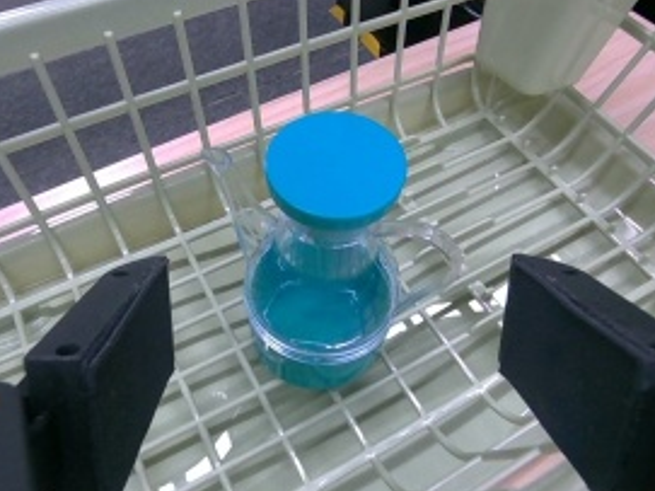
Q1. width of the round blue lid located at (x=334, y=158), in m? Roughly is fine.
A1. 0.04m

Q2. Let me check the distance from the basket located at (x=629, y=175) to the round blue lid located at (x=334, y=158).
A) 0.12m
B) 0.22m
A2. B

